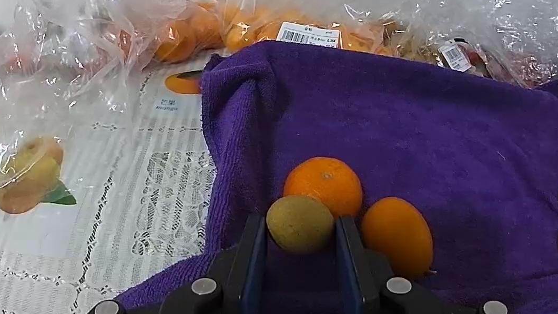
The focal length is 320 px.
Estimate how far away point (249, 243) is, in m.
0.099
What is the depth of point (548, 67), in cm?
29.9
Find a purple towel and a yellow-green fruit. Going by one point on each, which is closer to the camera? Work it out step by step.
Purple towel: pixel (484, 155), depth ≈ 23.1 cm
Yellow-green fruit: pixel (300, 222), depth ≈ 11.4 cm
Compare the depths: 11.4 < 23.1
Closer to the camera: yellow-green fruit
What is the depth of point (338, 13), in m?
0.310
